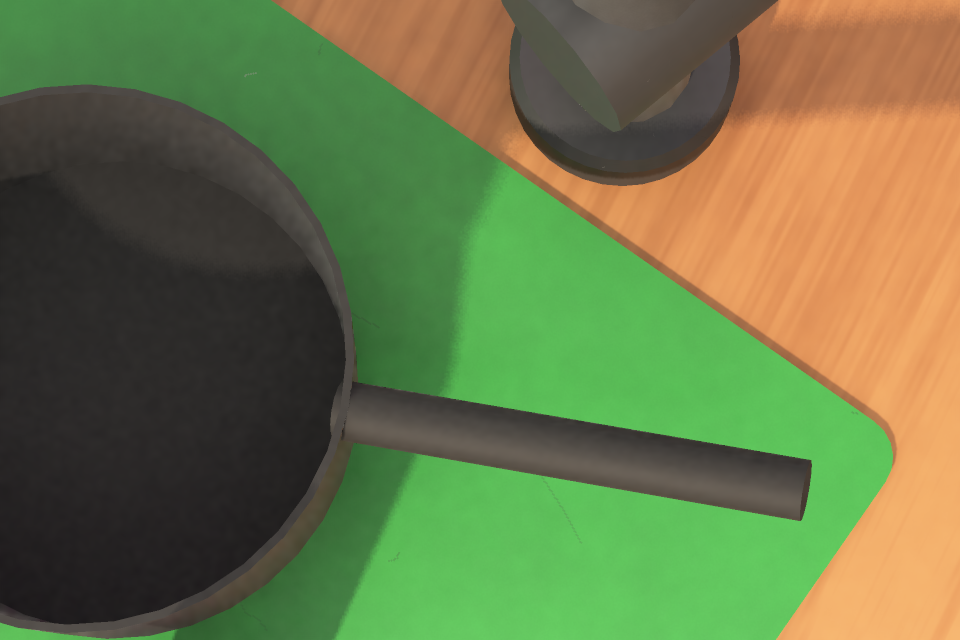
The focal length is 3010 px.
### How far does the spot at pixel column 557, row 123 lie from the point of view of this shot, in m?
1.182 m

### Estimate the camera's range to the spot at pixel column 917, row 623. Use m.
1.187 m

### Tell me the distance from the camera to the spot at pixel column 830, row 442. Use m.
1.195 m

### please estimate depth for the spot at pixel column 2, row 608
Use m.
1.148 m

